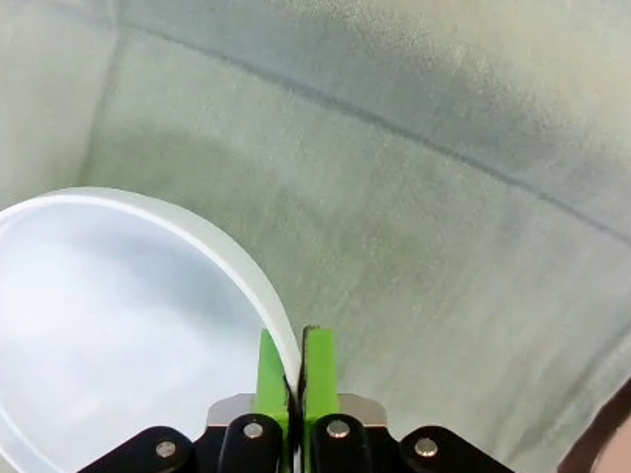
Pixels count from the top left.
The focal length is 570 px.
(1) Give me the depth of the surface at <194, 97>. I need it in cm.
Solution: 16.3 centimeters
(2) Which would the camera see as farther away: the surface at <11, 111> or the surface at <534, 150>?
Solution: The surface at <11, 111>
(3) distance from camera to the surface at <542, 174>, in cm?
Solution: 15.3 centimeters
